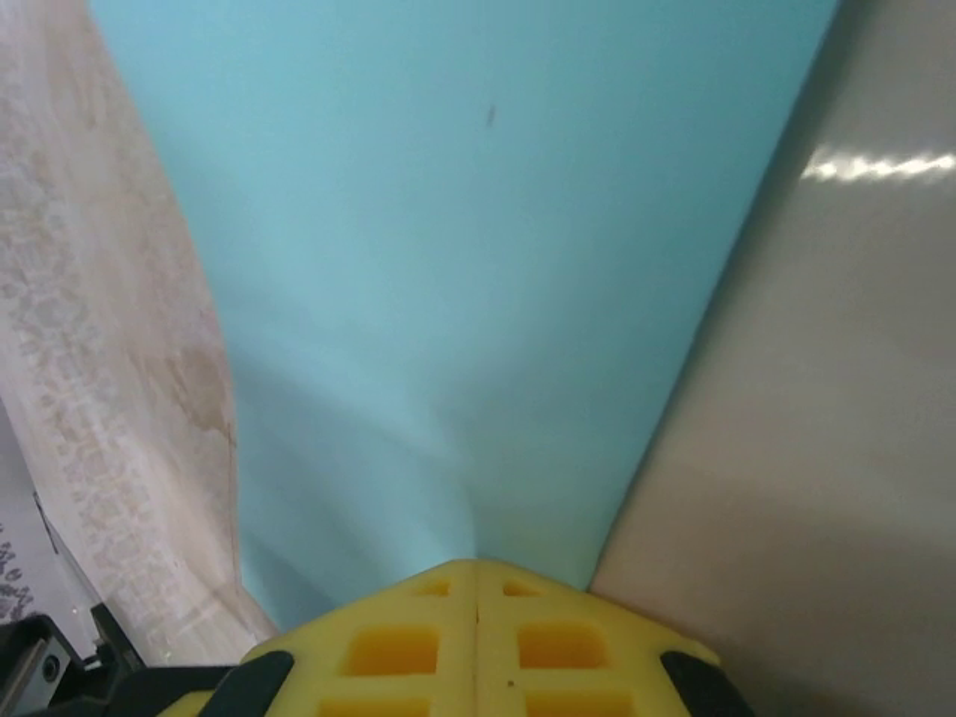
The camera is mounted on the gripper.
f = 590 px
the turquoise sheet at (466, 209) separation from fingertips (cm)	6
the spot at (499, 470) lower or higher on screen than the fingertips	higher
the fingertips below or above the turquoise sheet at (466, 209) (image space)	below
